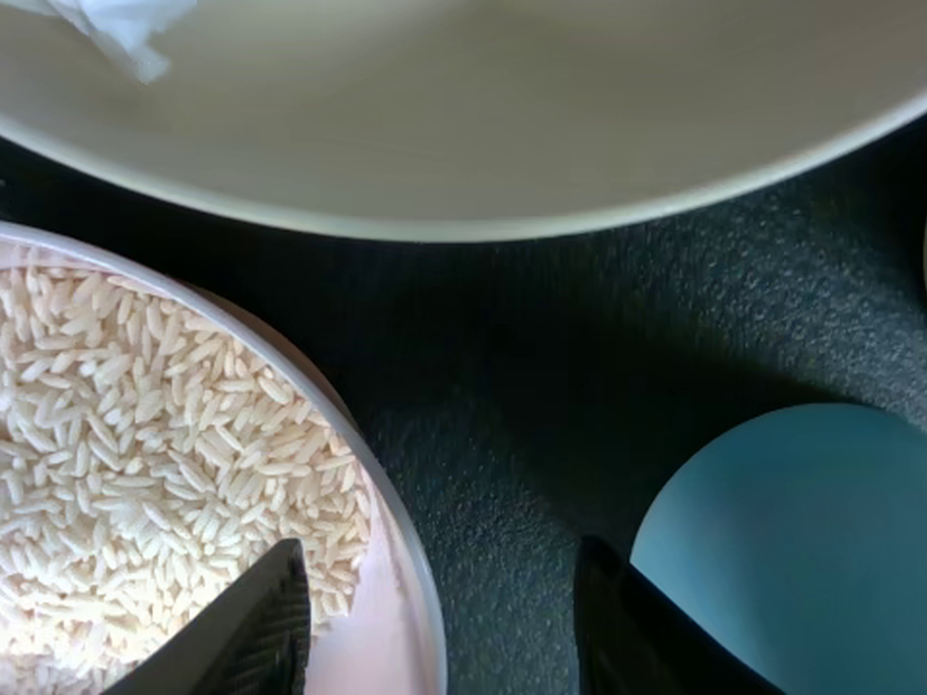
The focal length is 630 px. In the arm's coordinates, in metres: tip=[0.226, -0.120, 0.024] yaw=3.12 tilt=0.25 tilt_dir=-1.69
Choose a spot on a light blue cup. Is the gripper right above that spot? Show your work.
Light blue cup: at (844, 553)
Where the gripper would land: (437, 481)
Offset right in the image ~ 0.061 m
Offset up in the image ~ 0.003 m
Image right, in the arm's axes = (cos(yaw), sin(yaw)) = (cos(3.12), sin(3.12)) = (-1.000, 0.022)
Image up, in the arm's axes = (-sin(yaw), cos(yaw)) = (-0.022, -1.000)
Move = offset right * image right + offset up * image up = 0.061 * (-1.000, 0.022) + 0.003 * (-0.022, -1.000) = (-0.061, -0.002) m
Goal = tip + move = (0.226, -0.120) + (-0.061, -0.002) = (0.165, -0.122) m
Length of the move = sqrt((-0.061)**2 + (-0.002)**2) = 0.061 m
Lined up (within 0.02 m)? 0.061 >= 0.02, so no
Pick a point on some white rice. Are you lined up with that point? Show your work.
White rice: at (82, 456)
Where the gripper would land: (437, 481)
Offset right in the image ~ -0.059 m
Offset up in the image ~ 0.013 m
Image right, in the arm's axes = (cos(yaw), sin(yaw)) = (cos(3.12), sin(3.12)) = (-1.000, 0.022)
Image up, in the arm's axes = (-sin(yaw), cos(yaw)) = (-0.022, -1.000)
Move = offset right * image right + offset up * image up = -0.059 * (-1.000, 0.022) + 0.013 * (-0.022, -1.000) = (0.059, -0.014) m
Goal = tip + move = (0.226, -0.120) + (0.059, -0.014) = (0.285, -0.134) m
Length of the move = sqrt(0.059**2 + (-0.014)**2) = 0.061 m
Lined up (within 0.02 m)? 0.061 >= 0.02, so no
